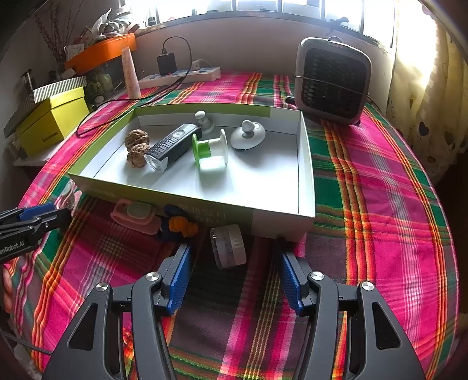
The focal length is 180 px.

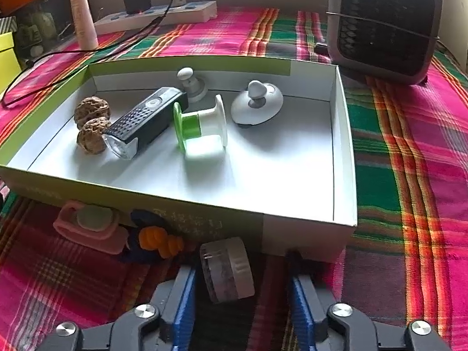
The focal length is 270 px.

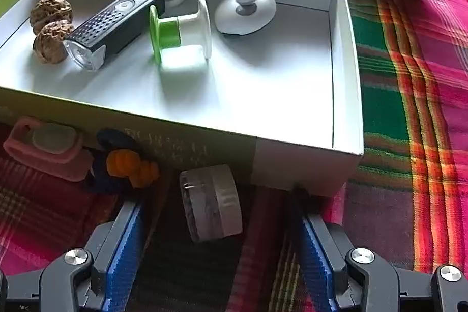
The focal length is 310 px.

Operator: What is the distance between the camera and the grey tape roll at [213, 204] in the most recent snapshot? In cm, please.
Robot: 10.1 centimetres
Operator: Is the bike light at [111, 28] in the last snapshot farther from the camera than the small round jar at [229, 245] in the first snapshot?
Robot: Yes
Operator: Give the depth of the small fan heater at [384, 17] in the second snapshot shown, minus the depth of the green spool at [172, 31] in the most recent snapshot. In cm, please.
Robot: 3.2 centimetres
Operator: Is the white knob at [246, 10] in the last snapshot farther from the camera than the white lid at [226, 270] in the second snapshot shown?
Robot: Yes
